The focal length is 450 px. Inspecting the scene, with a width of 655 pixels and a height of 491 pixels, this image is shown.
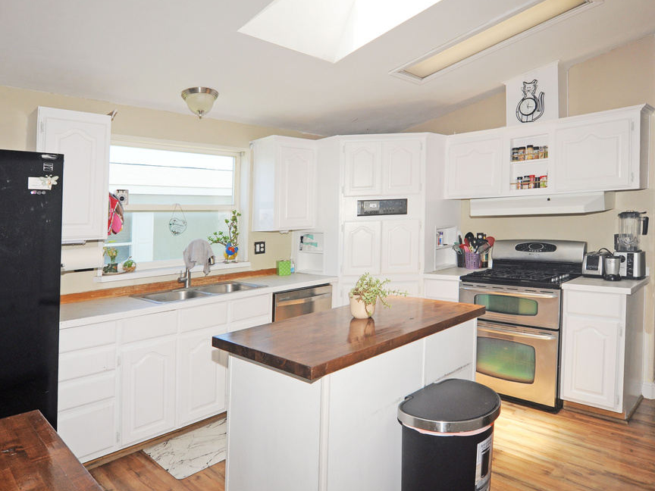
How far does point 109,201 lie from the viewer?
3011 mm

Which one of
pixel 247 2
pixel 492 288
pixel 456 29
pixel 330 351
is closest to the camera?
pixel 330 351

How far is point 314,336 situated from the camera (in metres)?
1.91

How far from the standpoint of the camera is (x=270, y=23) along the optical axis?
2721mm

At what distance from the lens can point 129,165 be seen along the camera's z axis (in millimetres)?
3449

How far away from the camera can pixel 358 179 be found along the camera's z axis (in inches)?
163

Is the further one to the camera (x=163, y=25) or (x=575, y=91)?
(x=575, y=91)

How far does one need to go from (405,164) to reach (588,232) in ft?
5.49

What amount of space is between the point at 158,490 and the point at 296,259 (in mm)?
2561

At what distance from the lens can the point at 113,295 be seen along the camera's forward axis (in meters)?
3.23

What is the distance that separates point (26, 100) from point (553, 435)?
4006 millimetres

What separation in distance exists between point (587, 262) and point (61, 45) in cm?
384

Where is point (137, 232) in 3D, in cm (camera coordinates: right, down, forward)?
(-148, -10, 352)

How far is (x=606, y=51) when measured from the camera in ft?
12.1

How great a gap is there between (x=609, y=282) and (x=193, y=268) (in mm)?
3225

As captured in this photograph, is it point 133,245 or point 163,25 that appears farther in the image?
point 133,245

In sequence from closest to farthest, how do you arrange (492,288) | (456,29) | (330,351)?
(330,351) < (456,29) < (492,288)

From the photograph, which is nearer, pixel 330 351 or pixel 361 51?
pixel 330 351

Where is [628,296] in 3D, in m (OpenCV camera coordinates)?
(2.08, 0.35, 3.13)

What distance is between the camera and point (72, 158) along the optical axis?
2629 mm

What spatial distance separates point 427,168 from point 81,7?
9.40 ft

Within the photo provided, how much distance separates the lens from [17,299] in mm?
2019

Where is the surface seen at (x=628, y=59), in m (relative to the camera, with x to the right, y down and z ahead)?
(2.40, -1.48, 3.61)
